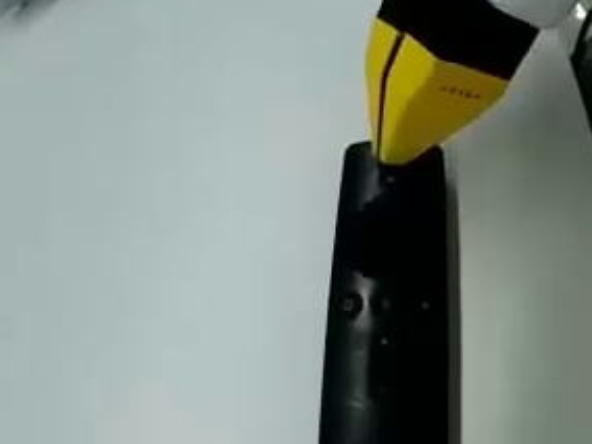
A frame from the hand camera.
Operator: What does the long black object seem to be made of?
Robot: Black plastic
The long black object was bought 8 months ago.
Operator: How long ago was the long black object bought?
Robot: It was bought 8 months ago.
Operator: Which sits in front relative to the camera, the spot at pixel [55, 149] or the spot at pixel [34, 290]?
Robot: the spot at pixel [34, 290]
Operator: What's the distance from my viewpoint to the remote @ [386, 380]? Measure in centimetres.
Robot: around 11.1 centimeters
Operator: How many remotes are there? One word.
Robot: One
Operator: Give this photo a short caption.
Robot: Yellow-tipped gripper over a black remote
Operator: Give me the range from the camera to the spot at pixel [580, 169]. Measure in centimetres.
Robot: around 15.8 centimeters
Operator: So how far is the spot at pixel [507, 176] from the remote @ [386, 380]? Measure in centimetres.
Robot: around 10.0 centimeters
